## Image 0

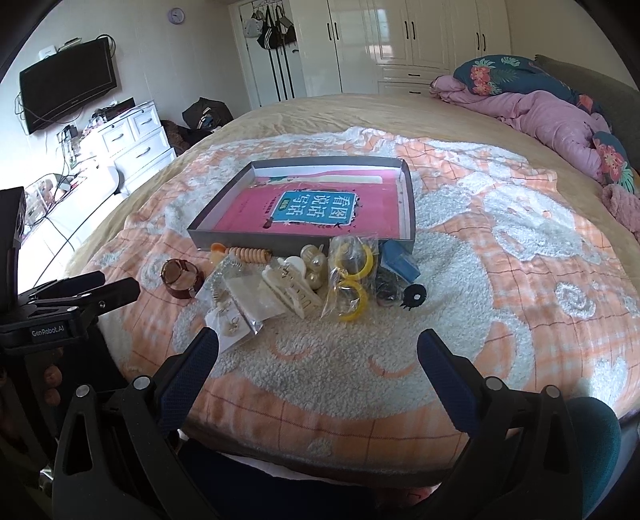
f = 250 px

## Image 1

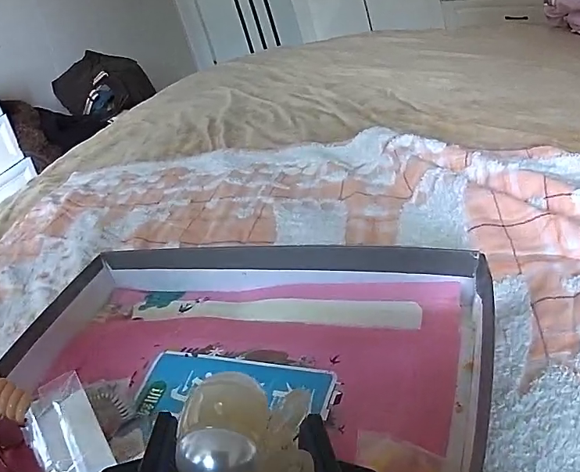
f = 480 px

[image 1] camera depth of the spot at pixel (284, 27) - 314 cm
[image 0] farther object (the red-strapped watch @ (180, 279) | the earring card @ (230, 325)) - the red-strapped watch
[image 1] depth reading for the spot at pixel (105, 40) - 249 cm
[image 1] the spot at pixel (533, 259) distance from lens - 31 cm
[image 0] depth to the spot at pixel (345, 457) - 16 cm
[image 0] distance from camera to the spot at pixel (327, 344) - 20 cm
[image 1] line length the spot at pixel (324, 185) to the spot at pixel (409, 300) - 21 cm
